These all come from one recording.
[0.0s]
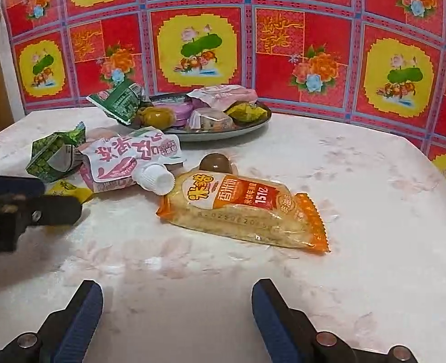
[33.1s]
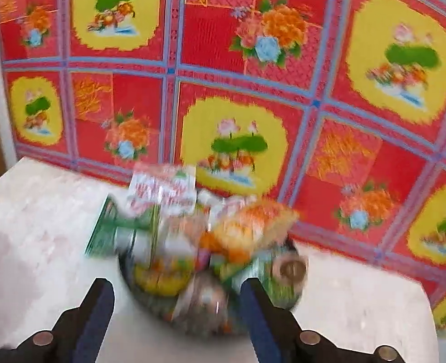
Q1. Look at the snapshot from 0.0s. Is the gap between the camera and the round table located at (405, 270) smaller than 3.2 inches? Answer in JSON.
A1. {"value": false}

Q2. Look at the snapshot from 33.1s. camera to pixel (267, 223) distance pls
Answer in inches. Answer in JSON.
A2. {"value_in": 7.7}

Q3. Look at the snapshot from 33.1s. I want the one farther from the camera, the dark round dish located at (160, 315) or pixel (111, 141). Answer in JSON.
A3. {"value": "pixel (111, 141)"}

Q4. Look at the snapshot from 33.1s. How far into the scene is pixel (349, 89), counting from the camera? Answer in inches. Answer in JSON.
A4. {"value_in": 9.2}

